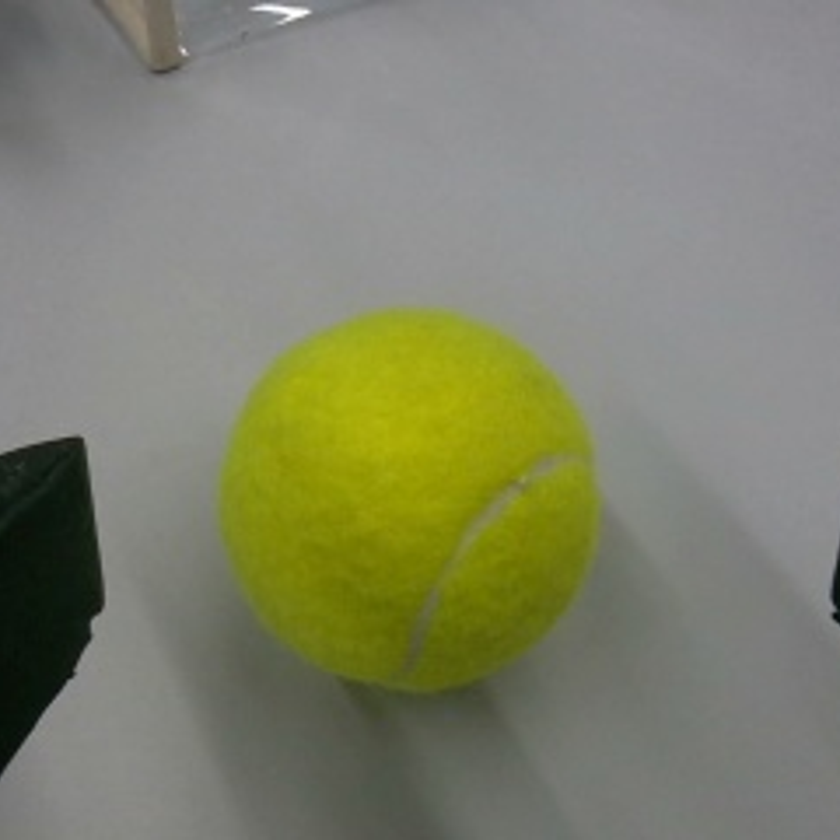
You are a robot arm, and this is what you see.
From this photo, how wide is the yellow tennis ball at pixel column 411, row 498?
about 6.0 cm
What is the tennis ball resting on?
The tennis ball is resting on a plain grey surface.
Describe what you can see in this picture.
A fuzzy yellow-green tennis ball with a pale curved seam rests on a plain grey surface. Dark gripper fingers show at the left and right edges. At the top left is part of a light tan object with something clear and shiny beside it.
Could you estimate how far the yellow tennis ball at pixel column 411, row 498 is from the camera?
about 10.5 cm
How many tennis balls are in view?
Just one.
